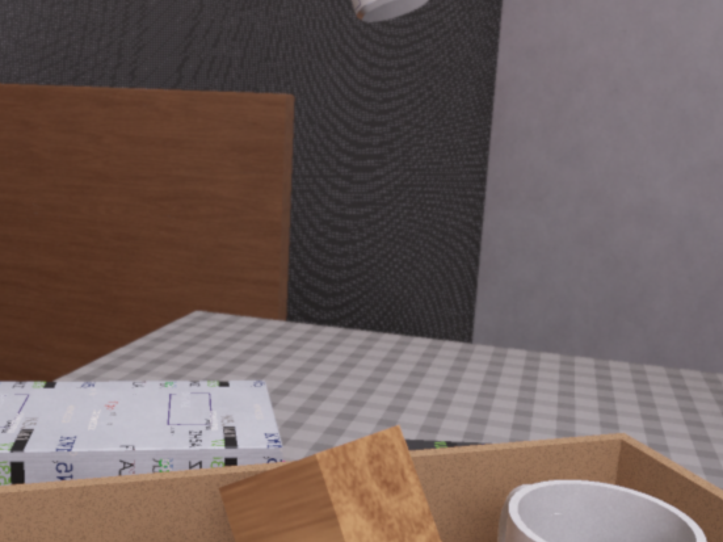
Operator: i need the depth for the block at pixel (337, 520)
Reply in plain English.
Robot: Relative to the camera, the block at pixel (337, 520) sits at a depth of 0.257 m.
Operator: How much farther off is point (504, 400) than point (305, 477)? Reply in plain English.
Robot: Seen from the camera, point (504, 400) lies further off than point (305, 477) by about 0.418 m.
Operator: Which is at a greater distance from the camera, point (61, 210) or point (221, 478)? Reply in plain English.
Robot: Measured from the camera, the farther of point (61, 210) and point (221, 478) is point (61, 210).
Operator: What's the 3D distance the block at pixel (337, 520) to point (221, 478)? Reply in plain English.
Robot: The distance from the block at pixel (337, 520) to point (221, 478) is 0.094 m.
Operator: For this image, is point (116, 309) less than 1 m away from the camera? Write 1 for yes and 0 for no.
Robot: 0
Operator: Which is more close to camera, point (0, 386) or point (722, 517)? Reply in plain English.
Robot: Comparing how far point (0, 386) and point (722, 517) are from the camera, the nearer is point (722, 517).
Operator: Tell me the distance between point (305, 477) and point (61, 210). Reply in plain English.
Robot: Point (61, 210) lies at a distance from point (305, 477) of about 1.639 m.
